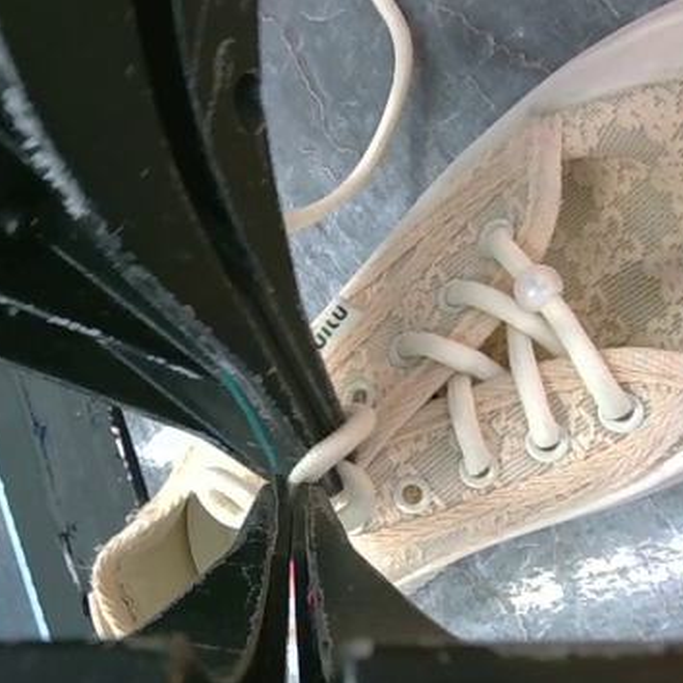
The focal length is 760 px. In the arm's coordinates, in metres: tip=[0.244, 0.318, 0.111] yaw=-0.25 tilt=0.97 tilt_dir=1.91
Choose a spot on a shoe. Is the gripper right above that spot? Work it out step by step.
Shoe: pixel (662, 273)
Spot straight below the gripper: (385, 476)
Error right in the picture ≈ 0.050 m
Error up in the picture ≈ 0.045 m
Picture right, in the arm's axes = (cos(yaw), sin(yaw)) = (cos(-0.25), sin(-0.25)) = (0.969, -0.247)
Picture up, in the arm's axes = (-sin(yaw), cos(yaw)) = (0.247, 0.969)
Move = error right × picture right + error up × picture up = 0.050 × (0.969, -0.247) + 0.045 × (0.247, 0.969) = (0.060, 0.031) m
Goal = tip + move = (0.244, 0.318) + (0.060, 0.031) = (0.304, 0.349) m
Length of the move = √(0.060² + 0.031²) = 0.068 m
Lined up (within 0.02 m)? 0.068 ≥ 0.02, so no
